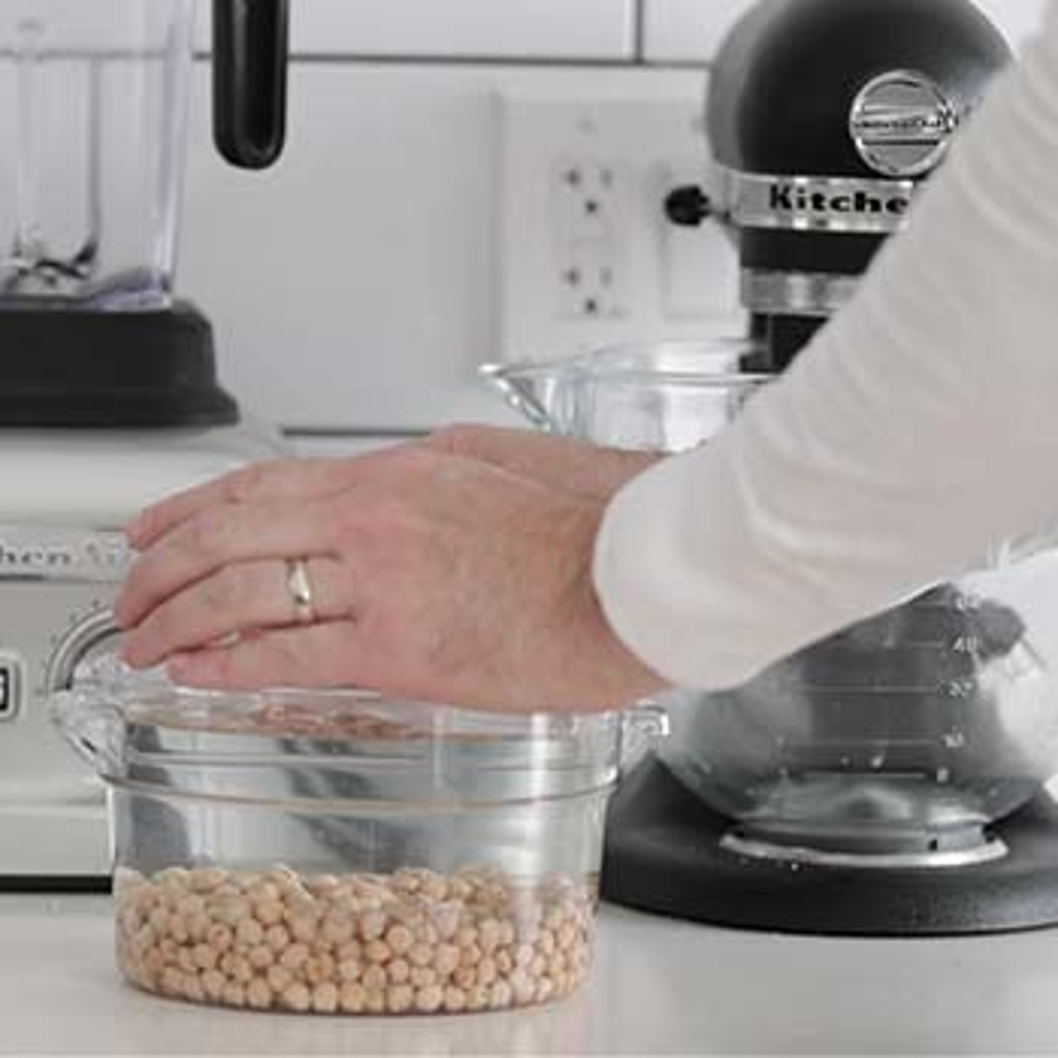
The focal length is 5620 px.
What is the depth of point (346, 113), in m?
2.519
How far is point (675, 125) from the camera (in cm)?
250.1
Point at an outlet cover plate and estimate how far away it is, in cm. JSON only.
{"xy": [606, 225], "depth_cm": 250.4}
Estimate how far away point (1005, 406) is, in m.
1.739
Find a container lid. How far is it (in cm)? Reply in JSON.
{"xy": [337, 742], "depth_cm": 210.2}
